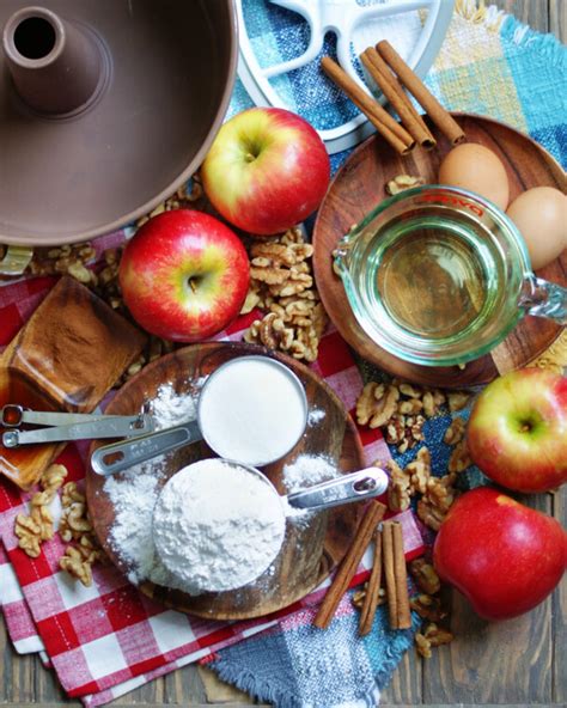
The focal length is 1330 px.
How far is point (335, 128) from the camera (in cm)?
81.7
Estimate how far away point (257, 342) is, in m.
0.812
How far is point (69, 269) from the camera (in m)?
0.806
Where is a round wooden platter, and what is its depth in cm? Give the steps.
Position in the image: (299, 539)
Opposite edges: (180, 351), (302, 597)
Size in the image = √((302 - 180)² + (597 - 351)²) = 275 px
True size ≈ 16.6 cm
Depth = focal length × true size / size in the image = 1330 × 16.6 / 275 = 80.3 cm
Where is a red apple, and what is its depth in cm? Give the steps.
Position in the image: (499, 553)
Opposite edges: (445, 519), (554, 586)
Size in the image = √((554 - 445)² + (586 - 519)²) = 128 px
True size ≈ 7.5 cm
Depth = focal length × true size / size in the image = 1330 × 7.5 / 128 = 77.9 cm
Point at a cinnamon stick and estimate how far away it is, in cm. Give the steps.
Position in the image: (349, 565)
Opposite edges: (318, 627), (379, 502)
Size in the image = √((379 - 318)² + (627 - 502)²) = 139 px
True size ≈ 8.4 cm
Depth = focal length × true size / size in the image = 1330 × 8.4 / 139 = 80.4 cm
